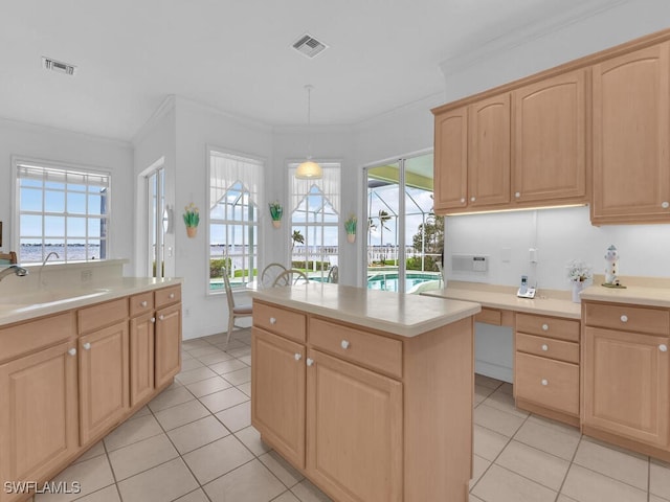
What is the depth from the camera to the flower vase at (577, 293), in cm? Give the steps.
Edges: (579, 280), (576, 302)
Real size across the line of sight ≈ 17.2 cm
Apparent size = √((579 − 576)² + (302 − 280)²) = 22 px
Focal length ≈ 320 px
Depth = focal length × real size ÷ apparent size = 320 × 17.2 ÷ 22 = 250.2 cm
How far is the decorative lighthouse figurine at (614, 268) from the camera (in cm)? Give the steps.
Edges: (613, 244), (613, 287)
Real size across the line of sight ≈ 30.6 cm
Apparent size = 287 − 244 = 43 px
Depth = focal length × real size ÷ apparent size = 320 × 30.6 ÷ 43 = 227.7 cm
